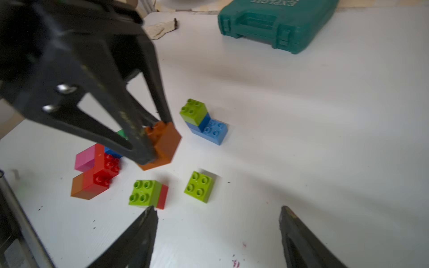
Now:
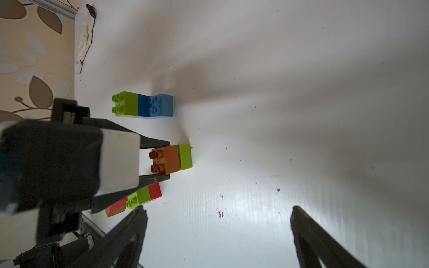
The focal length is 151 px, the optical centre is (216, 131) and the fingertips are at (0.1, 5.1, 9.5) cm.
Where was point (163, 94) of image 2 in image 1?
[226, 125]
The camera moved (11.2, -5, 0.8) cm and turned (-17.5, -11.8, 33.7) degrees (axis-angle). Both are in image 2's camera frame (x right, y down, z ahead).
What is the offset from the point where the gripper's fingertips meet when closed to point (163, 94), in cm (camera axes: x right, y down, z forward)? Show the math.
Same point in image 1: (226, 125)
Lens distortion: small
With the camera's turn undone = (226, 125) rotated by (17.5, 11.8, -33.7) degrees = (238, 64)
Disparity in x = 238 - 163 = 75 px
Pixels from centre = 238 - 216 = 22 px
Depth = (focal length × move right - pixels from centre × move ahead) / disparity = (151 × 11.2 - 22 × 0.8) / 75 = (1691.2 - 17.6) / 75 = 1673.6 / 75 = 22.3 cm
Right of the camera ≈ -8.0 cm
Down from the camera ≈ -5.1 cm
Offset = (right, down, depth) - fingertips = (-8.0, -5.1, 22.3) - (0.1, 5.1, 9.5) = (-8.1, -10.2, 12.8) cm
Between the fingers? no
